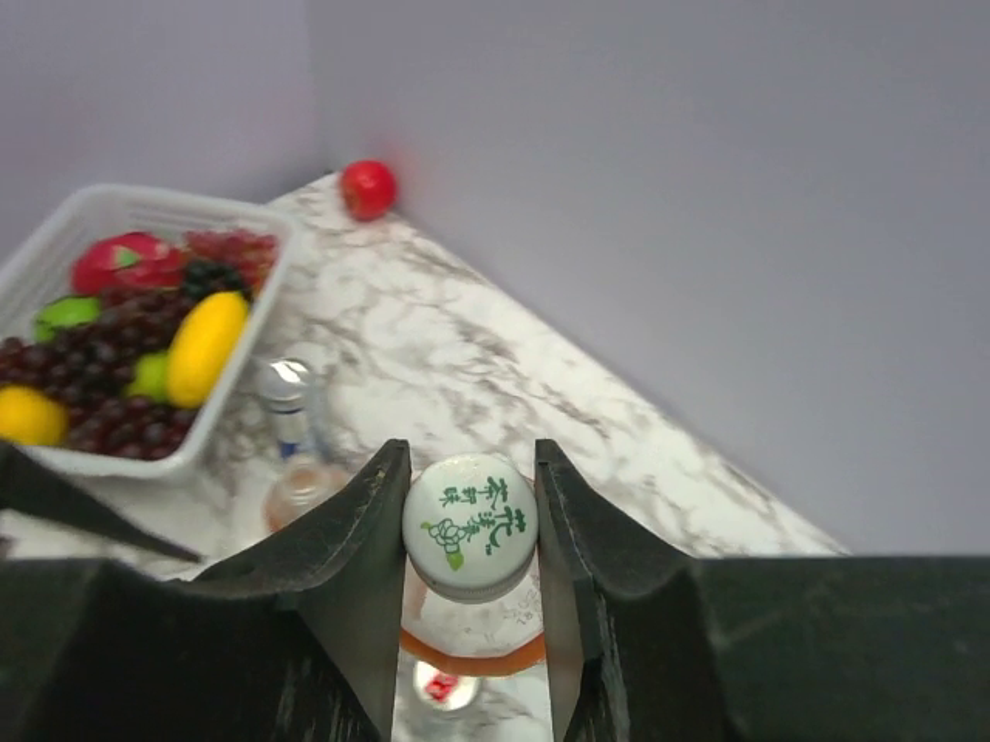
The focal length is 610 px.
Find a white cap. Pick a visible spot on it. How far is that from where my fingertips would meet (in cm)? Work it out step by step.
Where the fingertips would meet: at (474, 454), depth ≈ 14.9 cm
White cap: at (469, 517), depth ≈ 12.6 cm
Forward = object depth − fingertip depth = 12.6 − 14.9 = -2.3 cm
Right of the fingertips ≈ 0.0 cm
Down from the fingertips ≈ 1.0 cm
Distance = √(forward² + right² + down²) = √((-2.3)² + 0.0² + 1.0²) = 2.5 cm
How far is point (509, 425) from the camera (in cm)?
68.6
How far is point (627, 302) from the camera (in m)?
0.675
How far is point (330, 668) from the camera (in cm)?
7.3
